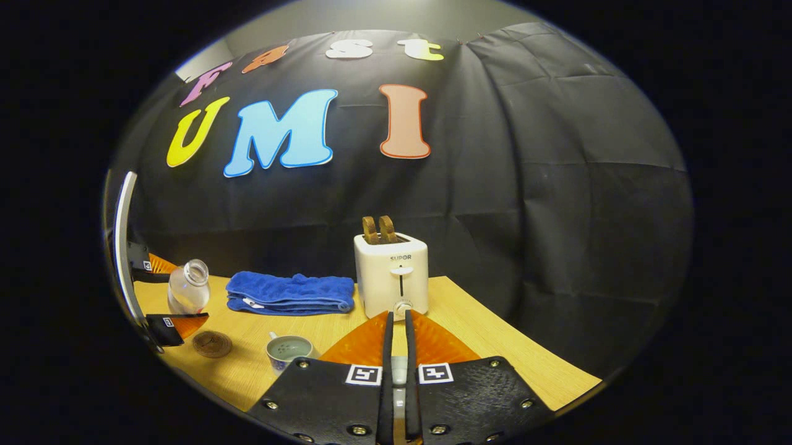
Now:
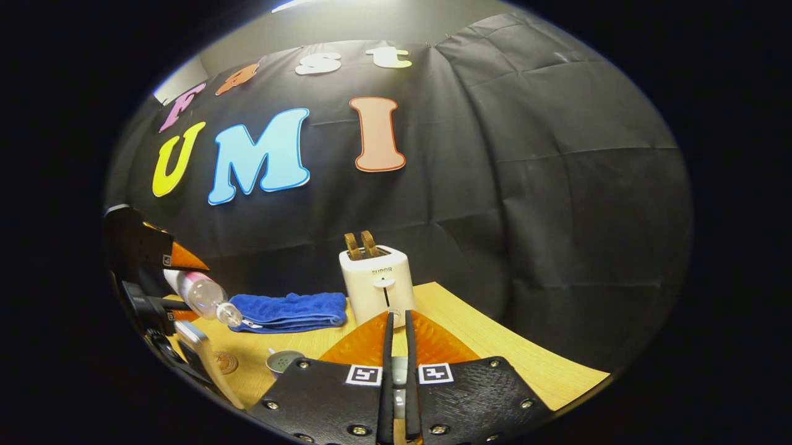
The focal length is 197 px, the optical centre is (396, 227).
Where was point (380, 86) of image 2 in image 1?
[410, 75]
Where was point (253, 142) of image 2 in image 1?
[278, 118]
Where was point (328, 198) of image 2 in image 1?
[349, 180]
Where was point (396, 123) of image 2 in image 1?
[424, 113]
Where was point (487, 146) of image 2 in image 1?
[513, 145]
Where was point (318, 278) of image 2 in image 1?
[329, 260]
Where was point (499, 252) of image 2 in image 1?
[513, 252]
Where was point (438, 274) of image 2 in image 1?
[450, 269]
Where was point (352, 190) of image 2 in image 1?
[373, 174]
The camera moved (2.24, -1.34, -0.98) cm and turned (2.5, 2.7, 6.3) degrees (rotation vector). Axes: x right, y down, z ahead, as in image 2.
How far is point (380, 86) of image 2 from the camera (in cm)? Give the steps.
Same point in image 1: (410, 75)
Lens distortion: too large to triangulate
Depth: about 57.5 cm
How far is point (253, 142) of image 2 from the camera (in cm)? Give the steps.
Same point in image 1: (278, 118)
Lens distortion: too large to triangulate
Depth: about 44.0 cm
